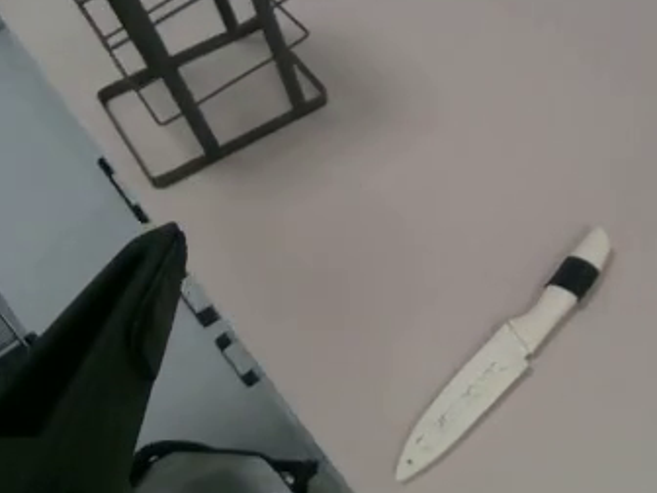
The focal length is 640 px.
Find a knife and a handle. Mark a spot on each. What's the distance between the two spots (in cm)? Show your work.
Knife: at (493, 370), depth ≈ 37.3 cm
Handle: at (575, 276), depth ≈ 38.6 cm
Gap across the image ≈ 7.5 cm
Depth gap = 38.6 - 37.3 = 1.3 cm
Distance = √(gap across the image² + depth gap²) = √(7.5² + 1.3²) = 7.6 cm
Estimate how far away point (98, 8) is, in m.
0.58
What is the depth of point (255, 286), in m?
0.43
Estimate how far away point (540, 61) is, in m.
0.49
